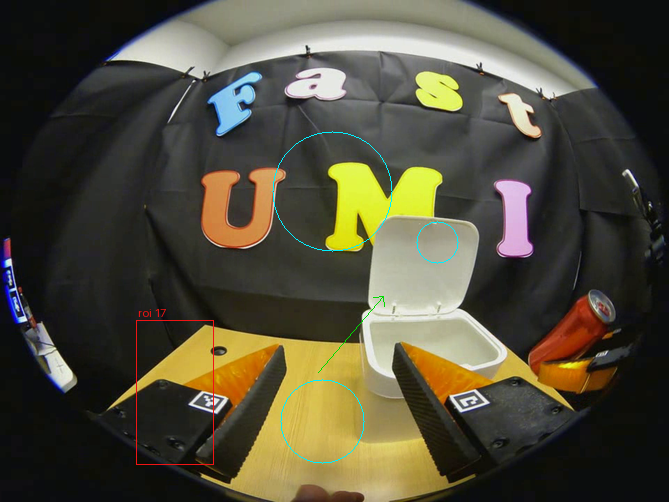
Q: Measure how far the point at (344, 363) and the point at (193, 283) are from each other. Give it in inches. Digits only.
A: 22.8
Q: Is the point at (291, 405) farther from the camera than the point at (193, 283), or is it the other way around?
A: point at (193, 283)
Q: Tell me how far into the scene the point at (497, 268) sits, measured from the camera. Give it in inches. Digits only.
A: 23.5
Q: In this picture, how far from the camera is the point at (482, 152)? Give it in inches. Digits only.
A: 22.4
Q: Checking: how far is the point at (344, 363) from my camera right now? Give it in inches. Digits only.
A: 22.5
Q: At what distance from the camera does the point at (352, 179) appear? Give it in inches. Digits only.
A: 24.7
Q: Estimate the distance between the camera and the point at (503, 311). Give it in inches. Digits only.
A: 24.4
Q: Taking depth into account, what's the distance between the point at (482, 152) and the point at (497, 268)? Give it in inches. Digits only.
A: 17.7
